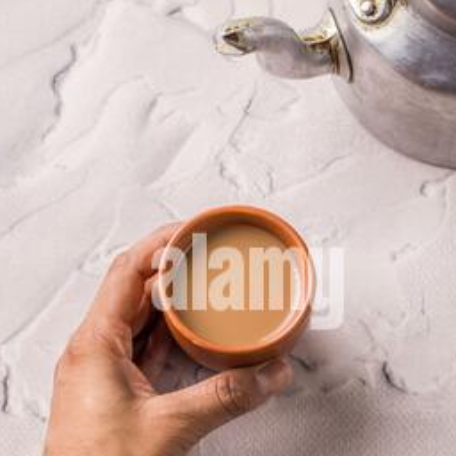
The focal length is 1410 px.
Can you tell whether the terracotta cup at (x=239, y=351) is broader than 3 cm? yes
